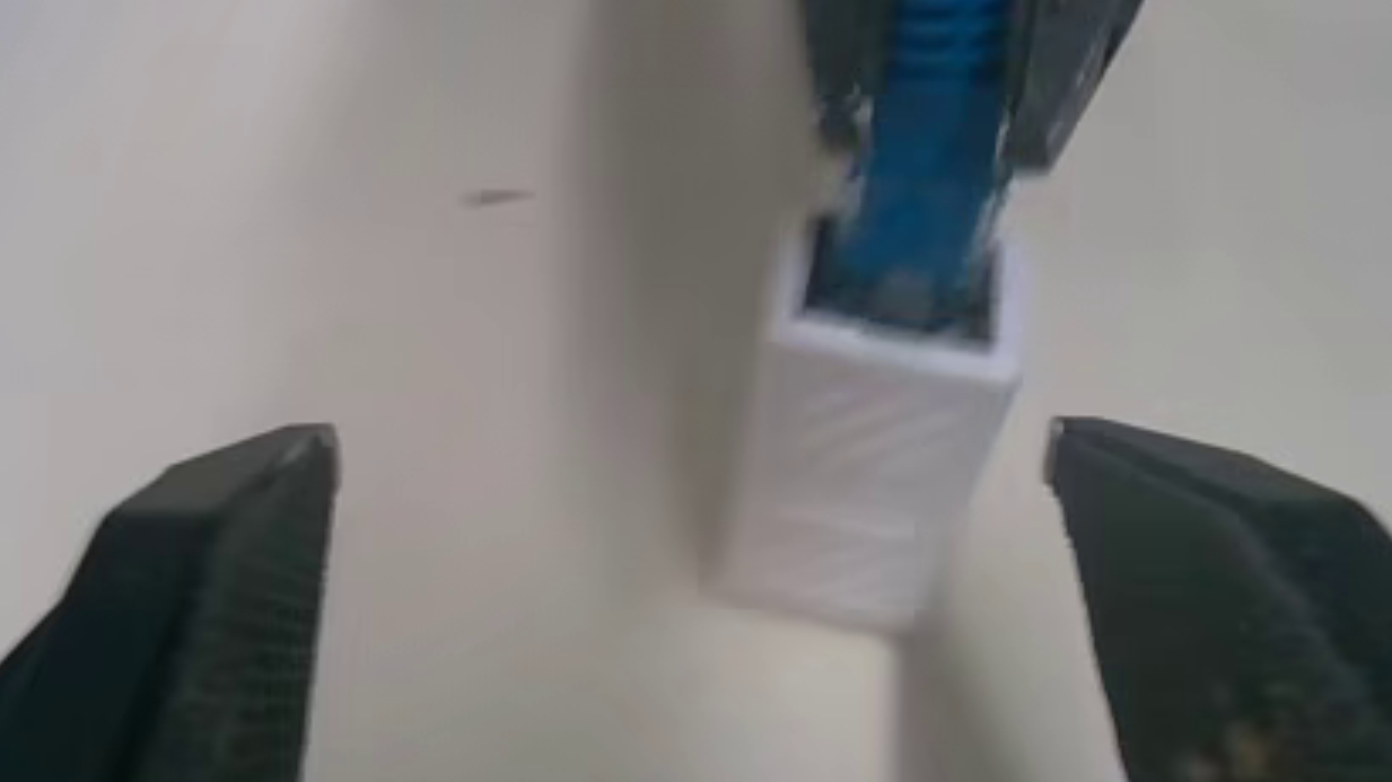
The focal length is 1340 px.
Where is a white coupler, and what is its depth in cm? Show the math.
Position in the image: (878, 438)
Edges: (747, 400), (989, 454)
Size in the image = sqrt((989 - 747)^2 + (454 - 400)^2) = 248 px
Physical size: about 2.0 cm
Depth = focal length * physical size / size in the image = 1340 * 2.0 / 248 = 10.8 cm
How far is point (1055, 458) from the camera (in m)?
0.10
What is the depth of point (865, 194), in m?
0.10
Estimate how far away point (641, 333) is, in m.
0.15
